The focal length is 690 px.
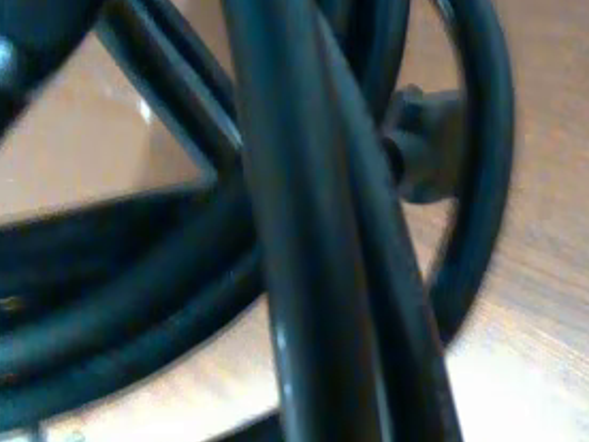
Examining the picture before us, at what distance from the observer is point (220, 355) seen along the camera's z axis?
2.072ft

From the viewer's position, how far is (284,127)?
0.222 ft

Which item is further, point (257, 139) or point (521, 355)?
point (521, 355)

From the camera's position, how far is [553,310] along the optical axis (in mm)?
353

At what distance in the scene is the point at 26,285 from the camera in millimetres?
107

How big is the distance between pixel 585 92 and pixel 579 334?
0.130 m

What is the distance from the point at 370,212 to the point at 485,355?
334mm

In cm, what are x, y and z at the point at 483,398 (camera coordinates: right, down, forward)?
(10.8, 10.2, 38.2)

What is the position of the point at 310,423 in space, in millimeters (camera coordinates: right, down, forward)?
(2, 19, 65)

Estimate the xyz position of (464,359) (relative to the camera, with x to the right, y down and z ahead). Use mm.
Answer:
(101, 82, 398)

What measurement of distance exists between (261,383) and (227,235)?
48.6 cm

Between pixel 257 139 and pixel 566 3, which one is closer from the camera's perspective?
pixel 257 139

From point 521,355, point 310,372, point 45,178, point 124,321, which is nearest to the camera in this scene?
point 310,372

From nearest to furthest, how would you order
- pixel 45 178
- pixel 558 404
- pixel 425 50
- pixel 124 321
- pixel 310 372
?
1. pixel 310 372
2. pixel 124 321
3. pixel 558 404
4. pixel 425 50
5. pixel 45 178

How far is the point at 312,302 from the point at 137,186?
778mm

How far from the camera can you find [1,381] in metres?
0.106

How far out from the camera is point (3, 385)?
106 millimetres

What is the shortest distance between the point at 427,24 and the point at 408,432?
436 millimetres

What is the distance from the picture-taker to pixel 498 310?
384 mm

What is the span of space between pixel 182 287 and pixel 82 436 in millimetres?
833

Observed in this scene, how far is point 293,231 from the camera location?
0.067 metres

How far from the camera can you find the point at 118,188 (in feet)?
2.708

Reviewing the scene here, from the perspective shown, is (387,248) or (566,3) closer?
(387,248)
